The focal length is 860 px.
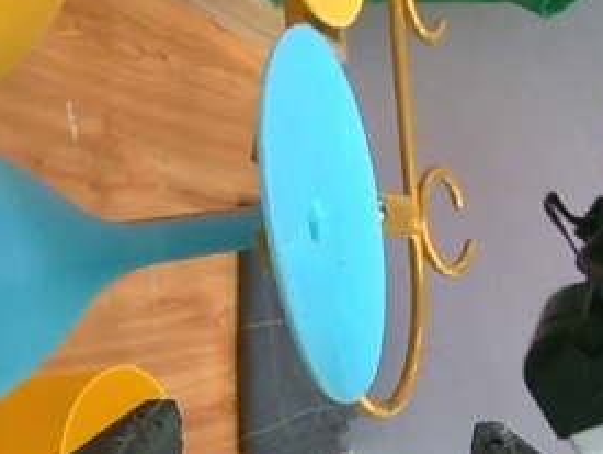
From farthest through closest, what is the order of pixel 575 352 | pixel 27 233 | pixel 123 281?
pixel 123 281, pixel 575 352, pixel 27 233

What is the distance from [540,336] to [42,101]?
0.36m

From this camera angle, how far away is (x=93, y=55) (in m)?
0.65

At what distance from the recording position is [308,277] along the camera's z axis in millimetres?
161

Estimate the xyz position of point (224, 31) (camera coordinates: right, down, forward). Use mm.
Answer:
(-70, -179, 819)

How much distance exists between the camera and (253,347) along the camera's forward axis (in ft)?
2.57

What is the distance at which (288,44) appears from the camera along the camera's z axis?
0.16 m

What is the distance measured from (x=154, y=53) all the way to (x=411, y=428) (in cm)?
48.5

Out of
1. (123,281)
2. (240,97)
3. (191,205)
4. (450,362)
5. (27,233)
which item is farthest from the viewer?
(450,362)

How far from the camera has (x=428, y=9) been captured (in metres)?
0.94

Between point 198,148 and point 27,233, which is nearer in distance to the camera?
point 27,233

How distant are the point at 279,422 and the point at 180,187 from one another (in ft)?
0.78

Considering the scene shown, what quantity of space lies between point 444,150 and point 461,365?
0.23m

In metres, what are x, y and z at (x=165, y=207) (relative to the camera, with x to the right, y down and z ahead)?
(-0.110, -0.015, 0.707)

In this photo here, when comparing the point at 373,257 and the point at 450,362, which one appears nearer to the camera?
the point at 373,257

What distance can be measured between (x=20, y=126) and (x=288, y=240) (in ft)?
1.52

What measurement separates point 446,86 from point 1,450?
68.3 centimetres

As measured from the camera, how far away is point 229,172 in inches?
31.62

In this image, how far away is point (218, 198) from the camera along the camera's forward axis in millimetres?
778

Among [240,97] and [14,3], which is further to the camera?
[240,97]

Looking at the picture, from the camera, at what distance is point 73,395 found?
360mm

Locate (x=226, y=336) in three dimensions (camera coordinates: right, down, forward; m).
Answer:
(-0.067, 0.099, 0.770)

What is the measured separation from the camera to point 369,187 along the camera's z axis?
20.5cm
